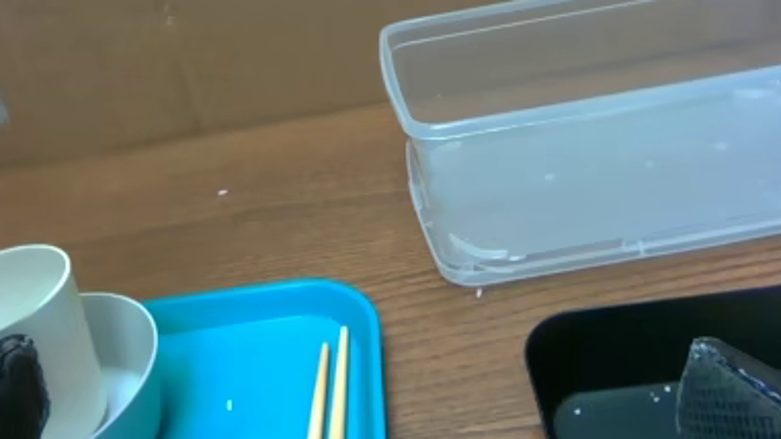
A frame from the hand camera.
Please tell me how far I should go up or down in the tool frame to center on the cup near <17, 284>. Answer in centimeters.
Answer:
Down by 12.5cm
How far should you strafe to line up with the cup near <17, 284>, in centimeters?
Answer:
Left by 16.3cm
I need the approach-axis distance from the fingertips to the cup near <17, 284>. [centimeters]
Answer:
~18.1cm
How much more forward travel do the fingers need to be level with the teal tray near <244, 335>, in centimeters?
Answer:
~21.8cm
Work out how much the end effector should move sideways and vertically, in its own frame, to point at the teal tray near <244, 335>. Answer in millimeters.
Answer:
Left by 65mm, down by 189mm
